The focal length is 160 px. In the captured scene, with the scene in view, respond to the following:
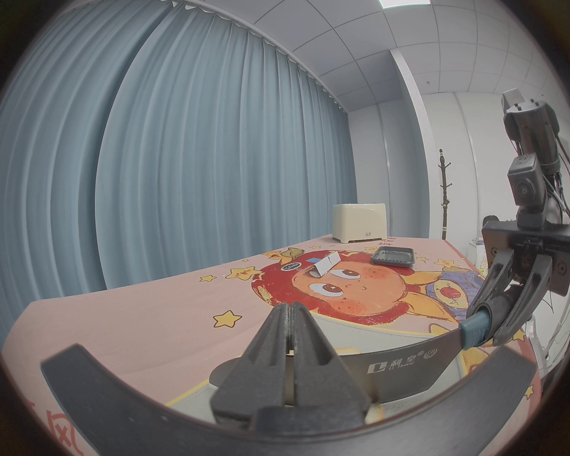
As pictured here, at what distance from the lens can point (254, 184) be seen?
1096 mm

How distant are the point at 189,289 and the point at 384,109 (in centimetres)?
352.4

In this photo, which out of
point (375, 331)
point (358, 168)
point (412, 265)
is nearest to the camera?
point (375, 331)

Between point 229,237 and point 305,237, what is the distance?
823 millimetres

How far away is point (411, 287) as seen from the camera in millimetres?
210

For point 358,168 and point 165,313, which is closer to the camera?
point 165,313

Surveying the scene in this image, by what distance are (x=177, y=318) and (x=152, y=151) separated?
864 mm

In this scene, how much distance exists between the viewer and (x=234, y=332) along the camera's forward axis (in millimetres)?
151

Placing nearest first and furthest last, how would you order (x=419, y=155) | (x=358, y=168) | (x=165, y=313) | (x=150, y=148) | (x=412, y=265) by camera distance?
(x=165, y=313), (x=412, y=265), (x=150, y=148), (x=419, y=155), (x=358, y=168)

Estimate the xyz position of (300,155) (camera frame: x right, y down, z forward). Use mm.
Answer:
(164, -704, 1445)

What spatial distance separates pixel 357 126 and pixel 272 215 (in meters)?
2.657

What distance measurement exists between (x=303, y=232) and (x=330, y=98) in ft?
7.601

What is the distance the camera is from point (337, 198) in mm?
2049

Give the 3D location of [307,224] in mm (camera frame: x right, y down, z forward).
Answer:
(234, -24, 1560)

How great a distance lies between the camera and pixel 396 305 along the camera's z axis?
0.173 meters

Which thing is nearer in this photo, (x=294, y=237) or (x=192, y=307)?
(x=192, y=307)

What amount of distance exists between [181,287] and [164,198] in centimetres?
66.6

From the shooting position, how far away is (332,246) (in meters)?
0.565

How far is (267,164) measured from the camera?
3.780 ft

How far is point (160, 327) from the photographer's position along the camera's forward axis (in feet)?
0.460

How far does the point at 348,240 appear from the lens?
59.9cm

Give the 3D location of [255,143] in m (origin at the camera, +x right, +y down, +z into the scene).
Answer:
(-0.214, -0.625, 1.071)
